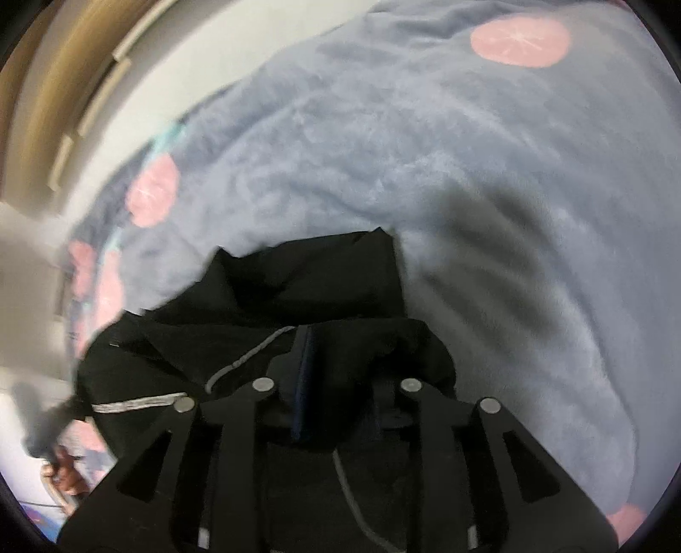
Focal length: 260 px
- Guess how far the spot at pixel column 356, row 357 is from the lens.
- About 0.103 m.
- Could you figure out which of the spot at pixel column 436, row 177 and the spot at pixel column 247, row 238 is farther away?
- My answer is the spot at pixel column 247, row 238.
- Let me check the distance from the spot at pixel column 402, row 143 to the spot at pixel column 436, row 177.
- About 0.049 m, straight-line.
- Can you tell how far the spot at pixel column 342, row 79 is from the camera?
- Roughly 0.263 m.
- Figure out whether the spot at pixel column 174, row 252 or the spot at pixel column 402, row 143 is nearer the camera.
- The spot at pixel column 402, row 143 is closer.
- Give me the range from the camera to the spot at pixel column 385, row 171.
- Looks like 0.222 m.
- Please estimate how far the spot at pixel column 247, row 238 lies from the spot at pixel column 356, row 357.
- Somewhere around 0.225 m.
